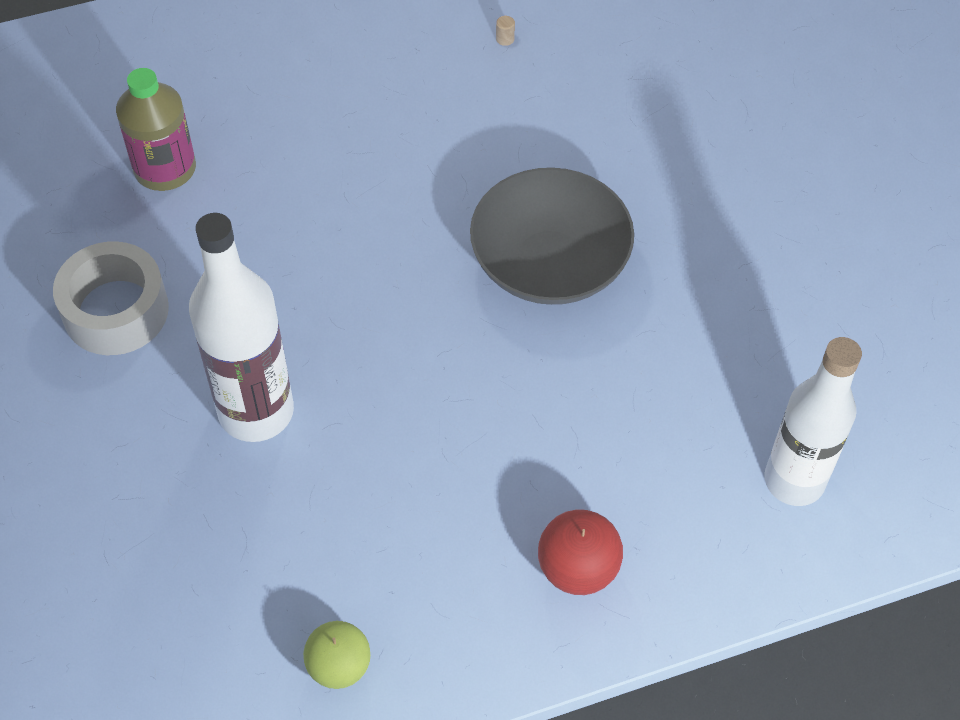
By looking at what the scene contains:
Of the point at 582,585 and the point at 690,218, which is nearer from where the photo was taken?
the point at 582,585

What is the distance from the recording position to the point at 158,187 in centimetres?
168.6

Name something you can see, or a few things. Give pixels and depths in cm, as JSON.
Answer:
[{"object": "bowl", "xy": [552, 235], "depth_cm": 165.7}]

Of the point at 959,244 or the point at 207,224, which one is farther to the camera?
the point at 959,244

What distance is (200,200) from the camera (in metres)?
1.68

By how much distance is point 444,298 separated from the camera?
1618 millimetres

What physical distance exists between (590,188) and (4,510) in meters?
0.68

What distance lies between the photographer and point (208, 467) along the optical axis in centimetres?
151.2

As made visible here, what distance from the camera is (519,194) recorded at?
65.24 inches

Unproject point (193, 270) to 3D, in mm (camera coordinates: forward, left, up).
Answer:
(1635, 302, 94)

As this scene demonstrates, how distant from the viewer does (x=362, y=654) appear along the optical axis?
1.36 metres

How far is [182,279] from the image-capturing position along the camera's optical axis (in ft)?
5.34

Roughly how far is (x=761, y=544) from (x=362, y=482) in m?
0.39

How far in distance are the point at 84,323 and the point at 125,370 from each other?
64 mm

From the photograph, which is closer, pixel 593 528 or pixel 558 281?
pixel 593 528

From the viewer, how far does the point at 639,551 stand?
1.47 metres

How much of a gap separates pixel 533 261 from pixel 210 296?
1.361 ft

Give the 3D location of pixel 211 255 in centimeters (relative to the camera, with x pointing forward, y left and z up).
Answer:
(130.2, 22.5, 8.8)
